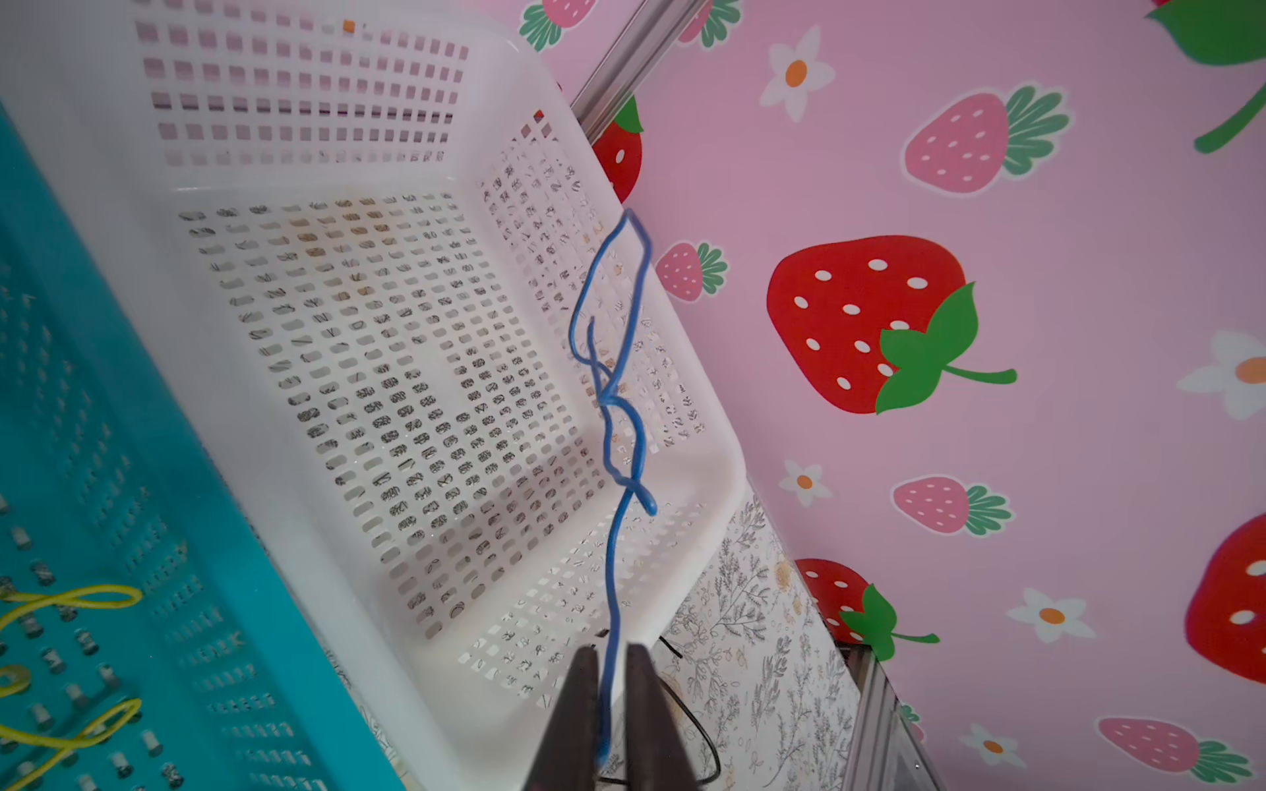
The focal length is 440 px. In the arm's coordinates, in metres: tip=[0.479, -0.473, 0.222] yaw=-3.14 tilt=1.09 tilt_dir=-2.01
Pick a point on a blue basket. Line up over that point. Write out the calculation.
Blue basket: pixel (112, 487)
Spot straight below the gripper: (370, 662)
Offset right in the picture ≈ -0.105 m
Offset up in the picture ≈ 0.051 m
Picture right, in the arm's axes = (cos(yaw), sin(yaw)) = (cos(-3.14), sin(-3.14)) = (-1.000, -0.002)
Picture up, in the arm's axes = (-sin(yaw), cos(yaw)) = (0.002, -1.000)
Move = offset right × picture right + offset up × picture up = -0.105 × (-1.000, -0.002) + 0.051 × (0.002, -1.000) = (0.105, -0.051) m
Target = tip + move = (0.479, -0.473) + (0.105, -0.051) = (0.584, -0.524) m
Distance to move = √(0.105² + (-0.051)²) = 0.117 m
Lined up already (within 0.02 m)? 0.117 ≥ 0.02, so no
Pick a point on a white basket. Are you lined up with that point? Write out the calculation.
White basket: pixel (331, 188)
Spot straight below the gripper: (370, 662)
Offset right in the picture ≈ -0.083 m
Offset up in the picture ≈ 0.255 m
Picture right, in the arm's axes = (cos(yaw), sin(yaw)) = (cos(-3.14), sin(-3.14)) = (-1.000, -0.002)
Picture up, in the arm's axes = (-sin(yaw), cos(yaw)) = (0.002, -1.000)
Move = offset right × picture right + offset up × picture up = -0.083 × (-1.000, -0.002) + 0.255 × (0.002, -1.000) = (0.084, -0.255) m
Target = tip + move = (0.479, -0.473) + (0.084, -0.255) = (0.563, -0.728) m
Distance to move = √(0.084² + (-0.255)²) = 0.268 m
Lined up (within 0.02 m)? 0.268 ≥ 0.02, so no
